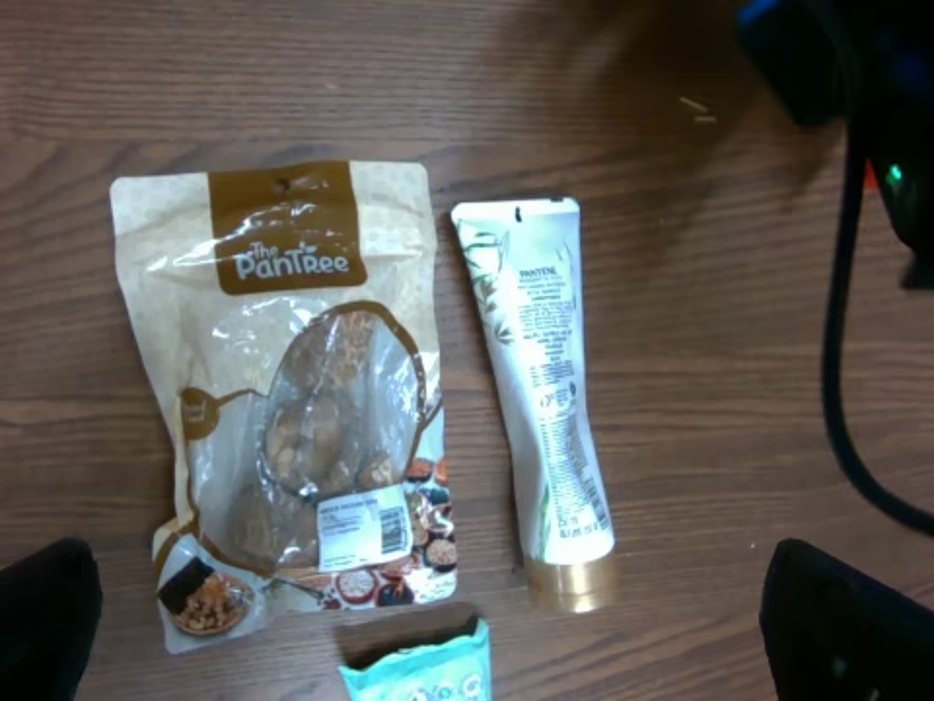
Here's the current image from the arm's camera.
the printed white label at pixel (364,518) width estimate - 4.6 cm.
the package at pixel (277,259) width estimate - 13.4 cm.
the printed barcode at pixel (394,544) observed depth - 32.0 cm.
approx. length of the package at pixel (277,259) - 21.7 cm.
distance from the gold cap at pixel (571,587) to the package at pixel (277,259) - 21.3 cm.
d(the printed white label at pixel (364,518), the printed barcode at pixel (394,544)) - 2.1 cm.
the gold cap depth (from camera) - 31.1 cm.
